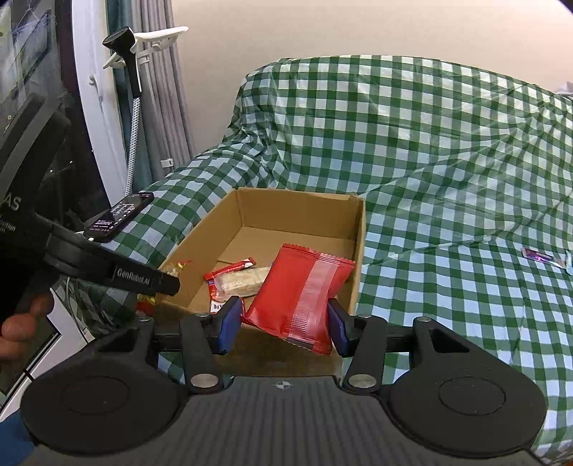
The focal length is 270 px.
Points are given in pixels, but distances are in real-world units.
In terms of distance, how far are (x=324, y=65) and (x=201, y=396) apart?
2.656ft

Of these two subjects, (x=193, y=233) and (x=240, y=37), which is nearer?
(x=193, y=233)

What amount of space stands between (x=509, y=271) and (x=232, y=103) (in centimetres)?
107.3

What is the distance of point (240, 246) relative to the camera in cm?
56.3

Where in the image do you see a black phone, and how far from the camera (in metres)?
(120, 215), 0.422 metres

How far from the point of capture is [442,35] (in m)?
0.53

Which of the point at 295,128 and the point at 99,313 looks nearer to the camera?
the point at 99,313

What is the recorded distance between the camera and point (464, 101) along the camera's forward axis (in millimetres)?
533

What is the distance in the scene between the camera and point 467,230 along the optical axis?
54.9 cm

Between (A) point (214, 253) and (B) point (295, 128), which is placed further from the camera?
(B) point (295, 128)

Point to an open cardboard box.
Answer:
[354, 222]

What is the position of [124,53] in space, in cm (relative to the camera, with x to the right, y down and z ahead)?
(-49.7, -57.7, 57.1)

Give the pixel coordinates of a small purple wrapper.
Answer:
(537, 255)

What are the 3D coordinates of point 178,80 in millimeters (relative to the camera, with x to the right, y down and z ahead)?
(-454, -676, 934)

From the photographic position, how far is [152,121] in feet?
2.63

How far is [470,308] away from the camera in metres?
0.40

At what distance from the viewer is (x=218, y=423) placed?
42mm

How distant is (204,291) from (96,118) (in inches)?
38.69

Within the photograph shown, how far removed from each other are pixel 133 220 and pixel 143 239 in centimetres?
5.4

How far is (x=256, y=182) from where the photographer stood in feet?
2.36

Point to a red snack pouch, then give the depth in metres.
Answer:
[304,293], 0.136 metres
